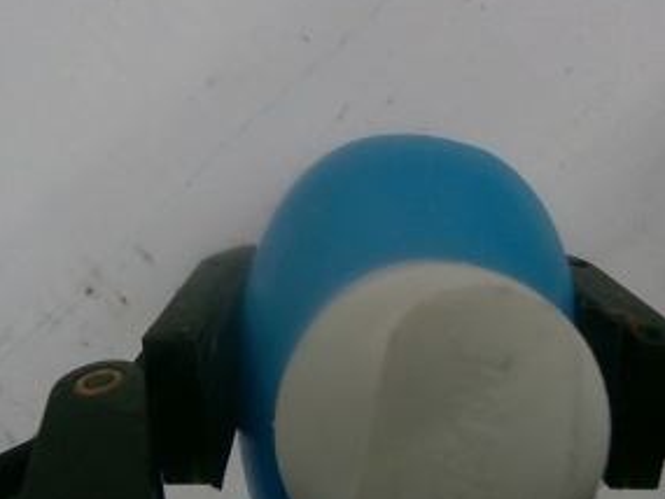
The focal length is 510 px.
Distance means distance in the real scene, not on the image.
(1) Please compute the straight-line distance between point (470,17) and point (591,234). No need to be exact.
Solution: about 115 millimeters
(2) Find the white cap. Give the pixel, then the depth in millimetres. Write "none" for anything that's not in the picture.
Solution: (444,399), 55 millimeters
(3) Tell me how far it is between point (607,259) and point (593,250). No need to be exact.
Solution: about 8 millimeters
